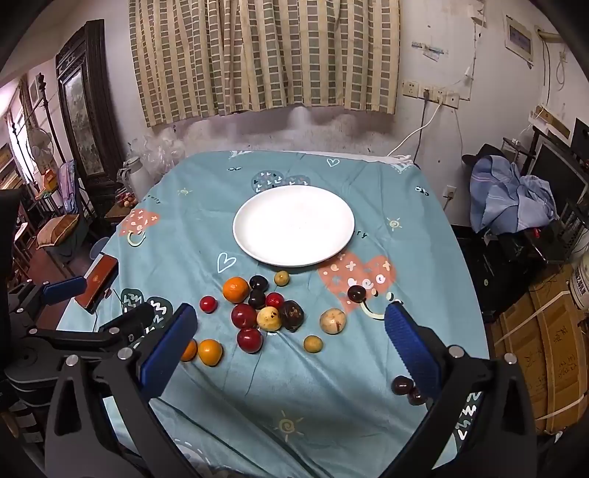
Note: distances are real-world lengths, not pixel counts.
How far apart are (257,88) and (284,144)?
1.346 ft

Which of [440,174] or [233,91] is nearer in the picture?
[233,91]

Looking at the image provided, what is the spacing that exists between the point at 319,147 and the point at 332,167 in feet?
1.972

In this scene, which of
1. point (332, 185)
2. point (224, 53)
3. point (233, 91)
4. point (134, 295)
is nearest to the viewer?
point (134, 295)

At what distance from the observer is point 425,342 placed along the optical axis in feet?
0.242

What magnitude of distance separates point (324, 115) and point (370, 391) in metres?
1.200

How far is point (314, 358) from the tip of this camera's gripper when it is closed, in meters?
0.224

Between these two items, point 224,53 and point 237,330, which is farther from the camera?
point 224,53

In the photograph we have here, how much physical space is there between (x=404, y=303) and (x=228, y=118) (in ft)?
4.180

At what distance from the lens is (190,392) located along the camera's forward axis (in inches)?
10.19

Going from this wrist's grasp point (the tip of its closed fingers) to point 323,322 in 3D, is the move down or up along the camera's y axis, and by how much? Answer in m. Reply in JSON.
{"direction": "down", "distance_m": 0.089}

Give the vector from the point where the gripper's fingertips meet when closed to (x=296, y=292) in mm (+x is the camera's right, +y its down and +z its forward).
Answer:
(8, 54, 261)

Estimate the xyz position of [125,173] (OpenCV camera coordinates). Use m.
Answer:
(-0.867, -0.350, 0.913)

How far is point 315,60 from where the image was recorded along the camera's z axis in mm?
784

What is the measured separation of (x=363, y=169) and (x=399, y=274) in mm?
396

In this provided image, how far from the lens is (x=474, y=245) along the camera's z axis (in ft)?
3.976

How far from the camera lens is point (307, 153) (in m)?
0.759

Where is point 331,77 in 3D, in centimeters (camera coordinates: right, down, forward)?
(19.0, -77.1, 85.7)

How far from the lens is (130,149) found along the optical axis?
132.5 centimetres

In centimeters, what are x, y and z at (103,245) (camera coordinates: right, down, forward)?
(-142.6, 4.2, 128.5)

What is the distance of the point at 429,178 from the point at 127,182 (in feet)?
5.737

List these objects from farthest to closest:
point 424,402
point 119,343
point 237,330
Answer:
point 237,330 → point 424,402 → point 119,343

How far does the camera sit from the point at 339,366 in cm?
29.0

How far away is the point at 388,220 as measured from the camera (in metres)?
0.496

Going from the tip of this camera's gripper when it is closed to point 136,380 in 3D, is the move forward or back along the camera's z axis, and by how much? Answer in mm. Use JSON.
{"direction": "back", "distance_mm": 75}

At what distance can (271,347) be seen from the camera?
1.053ft

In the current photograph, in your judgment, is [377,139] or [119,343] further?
[377,139]
